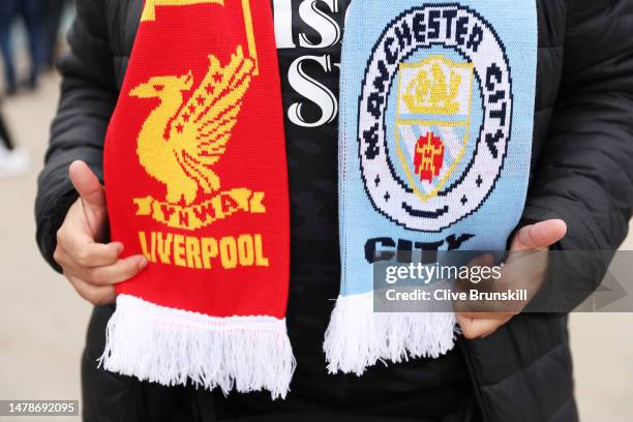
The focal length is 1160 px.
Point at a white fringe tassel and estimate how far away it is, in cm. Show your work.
Position in the image: (199, 349)
Edge pixels: (108, 334), (294, 363)
Size in pixels = sqrt((294 - 108)^2 + (363 - 334)^2) = 188 px
True size ≈ 18.0 cm
Distance = focal length * true size / size in pixels = 1160 * 18.0 / 188 = 111.1 cm
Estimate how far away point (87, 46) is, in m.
1.214
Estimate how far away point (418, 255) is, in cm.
108.5
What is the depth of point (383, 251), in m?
1.081
